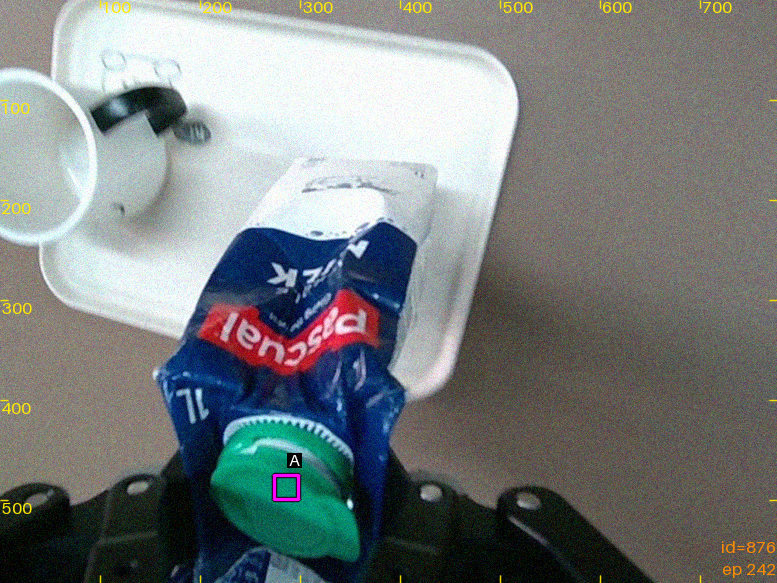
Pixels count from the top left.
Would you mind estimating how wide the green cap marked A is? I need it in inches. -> 1.2
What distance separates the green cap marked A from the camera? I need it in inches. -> 4.3
